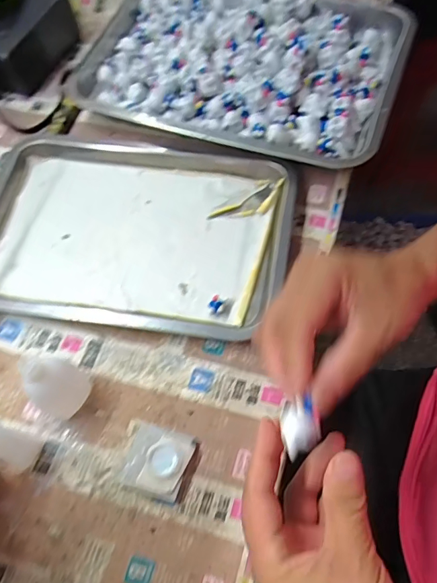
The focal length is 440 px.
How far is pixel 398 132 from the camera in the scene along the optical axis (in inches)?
48.86

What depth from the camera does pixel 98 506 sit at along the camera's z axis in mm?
330

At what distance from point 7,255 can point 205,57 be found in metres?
0.30

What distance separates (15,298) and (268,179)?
11.11 inches

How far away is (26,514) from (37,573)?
0.04m

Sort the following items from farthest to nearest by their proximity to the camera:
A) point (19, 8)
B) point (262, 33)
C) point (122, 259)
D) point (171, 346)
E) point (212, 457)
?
point (19, 8) > point (262, 33) > point (122, 259) > point (171, 346) > point (212, 457)

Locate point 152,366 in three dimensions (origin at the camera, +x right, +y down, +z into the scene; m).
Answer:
(-0.058, 0.069, 0.387)

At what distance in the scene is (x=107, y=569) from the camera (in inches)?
12.10

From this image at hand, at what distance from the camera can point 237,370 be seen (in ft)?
1.24

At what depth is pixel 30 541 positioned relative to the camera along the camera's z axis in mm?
321

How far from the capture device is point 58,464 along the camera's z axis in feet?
1.15

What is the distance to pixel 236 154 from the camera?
0.46 metres

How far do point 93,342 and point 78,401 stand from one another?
6.9cm

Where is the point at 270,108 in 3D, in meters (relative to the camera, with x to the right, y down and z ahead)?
(0.054, -0.184, 0.467)

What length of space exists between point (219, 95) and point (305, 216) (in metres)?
0.15

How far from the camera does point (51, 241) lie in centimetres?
46.5

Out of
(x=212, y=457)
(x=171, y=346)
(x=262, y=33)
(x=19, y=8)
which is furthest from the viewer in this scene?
(x=19, y=8)

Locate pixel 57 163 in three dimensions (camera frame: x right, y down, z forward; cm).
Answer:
(-17.5, -13.6, 50.1)

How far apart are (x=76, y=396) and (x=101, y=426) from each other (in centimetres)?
3.8

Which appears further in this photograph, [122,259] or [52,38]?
[52,38]

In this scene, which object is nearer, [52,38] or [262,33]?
[262,33]

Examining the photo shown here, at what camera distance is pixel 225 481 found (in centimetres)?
33.5

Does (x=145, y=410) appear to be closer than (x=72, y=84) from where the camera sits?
Yes
